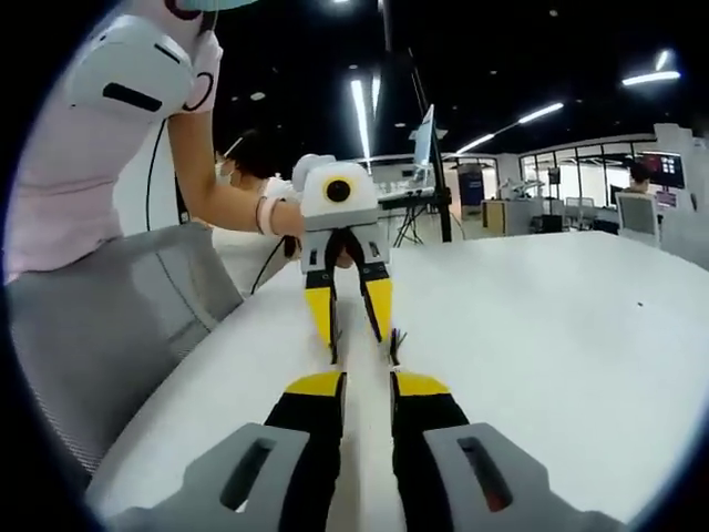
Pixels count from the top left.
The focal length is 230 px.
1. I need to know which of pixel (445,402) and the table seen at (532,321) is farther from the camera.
The table seen at (532,321)
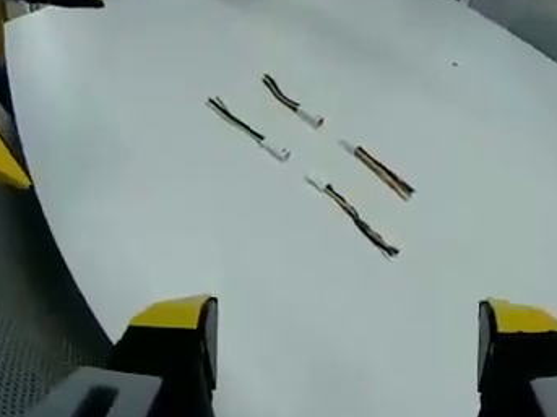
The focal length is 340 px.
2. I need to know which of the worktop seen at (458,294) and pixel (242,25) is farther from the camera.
Pixel (242,25)
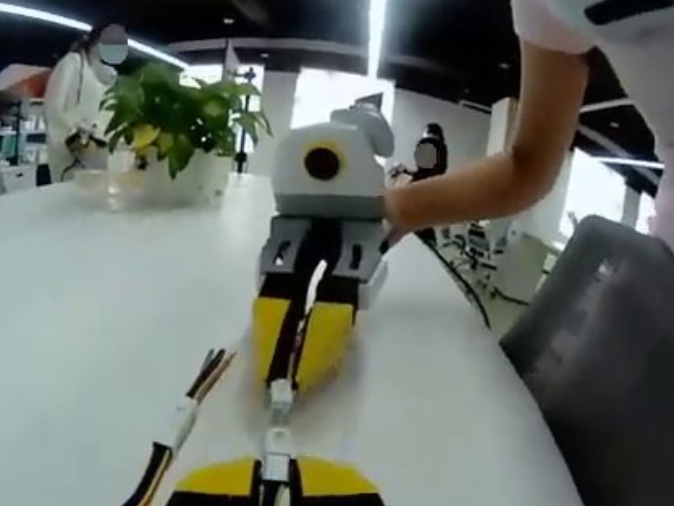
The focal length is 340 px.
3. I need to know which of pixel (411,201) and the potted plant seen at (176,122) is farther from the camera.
The potted plant seen at (176,122)
